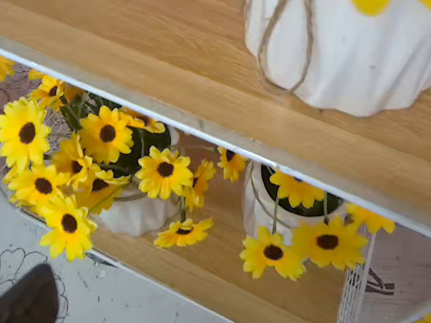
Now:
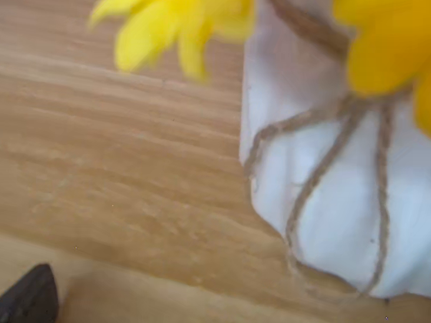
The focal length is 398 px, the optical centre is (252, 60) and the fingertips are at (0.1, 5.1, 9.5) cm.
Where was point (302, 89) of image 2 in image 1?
out of view
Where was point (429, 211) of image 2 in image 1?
[341, 39]
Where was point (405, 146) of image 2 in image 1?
out of view
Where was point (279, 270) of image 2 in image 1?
[256, 76]
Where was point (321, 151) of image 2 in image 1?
out of view
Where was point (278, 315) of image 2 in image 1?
[251, 98]
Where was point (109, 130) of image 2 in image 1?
out of view
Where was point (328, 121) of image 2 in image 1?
out of view
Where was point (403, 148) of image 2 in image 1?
out of view
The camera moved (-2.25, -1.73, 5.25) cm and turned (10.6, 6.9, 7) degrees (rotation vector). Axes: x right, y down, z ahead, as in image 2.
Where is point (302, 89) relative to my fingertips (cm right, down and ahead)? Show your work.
Same point in image 1: out of view, so can't triangulate
Estimated depth ≈ 8.9 cm
Right of the camera = (x - centre x) · depth / focal length = (302 - 252) · 8.9 / 398 = 1.1 cm
Down from the camera = (y - centre y) · depth / focal length = (89 - 60) · 8.9 / 398 = 0.6 cm
Offset = (right, down, depth) - fingertips = (1.1, 0.6, 8.9) - (0.1, 5.1, 9.5) = (1.0, -4.5, -0.6) cm
Between the fingers? no
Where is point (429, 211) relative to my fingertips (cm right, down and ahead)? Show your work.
Same point in image 1: (341, 39)
Lens distortion: small
Corrected for the turn = (341, 39) rotated by (-10.6, -6.9, -7) degrees = (293, 105)
Parallax in x = 293 - 429 = -136 px
Pixels from centre = 293 - 252 = 41 px
Depth = (focal length · move right - pixels from centre · move ahead) / parallax = (398 · (-2.25) - 41 · 5.25) / (-136) = (-895.5 - 215.25) / (-136) = -1110.75 / (-136) = 8.2 cm
Right of the camera ≈ 3.6 cm
Down from the camera ≈ 2.9 cm
Offset = (right, down, depth) - fingertips = (3.6, 2.9, 8.2) - (0.1, 5.1, 9.5) = (3.5, -2.2, -1.3) cm
Between the fingers? no
